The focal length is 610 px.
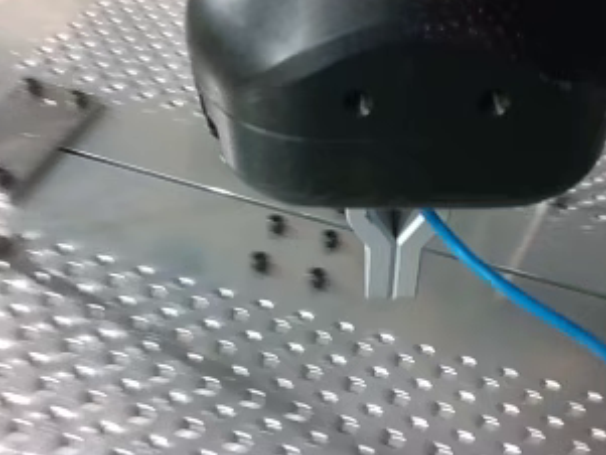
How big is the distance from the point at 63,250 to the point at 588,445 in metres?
0.259

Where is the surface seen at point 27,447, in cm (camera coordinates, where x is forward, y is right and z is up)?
(23.4, -10.3, -8.2)

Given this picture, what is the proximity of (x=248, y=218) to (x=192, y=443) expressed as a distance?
0.132m

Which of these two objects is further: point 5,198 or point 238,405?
point 5,198

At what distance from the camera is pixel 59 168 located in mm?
348

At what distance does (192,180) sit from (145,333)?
0.108 m

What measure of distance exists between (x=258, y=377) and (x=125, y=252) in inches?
3.79

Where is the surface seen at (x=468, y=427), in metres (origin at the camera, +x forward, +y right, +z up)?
(0.259, 0.071, -0.087)

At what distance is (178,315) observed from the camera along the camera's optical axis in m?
0.286

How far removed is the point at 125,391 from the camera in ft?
0.836

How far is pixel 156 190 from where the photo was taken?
0.345 meters

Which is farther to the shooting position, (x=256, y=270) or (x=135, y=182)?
(x=135, y=182)

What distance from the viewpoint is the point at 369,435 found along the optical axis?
0.251m

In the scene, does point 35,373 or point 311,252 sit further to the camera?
point 311,252

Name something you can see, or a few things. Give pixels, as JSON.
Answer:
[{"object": "thin glossy blue cable", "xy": [556, 327]}]

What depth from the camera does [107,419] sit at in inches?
9.66

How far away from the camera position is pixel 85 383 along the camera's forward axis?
0.255 m

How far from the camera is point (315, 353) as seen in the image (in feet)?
0.913
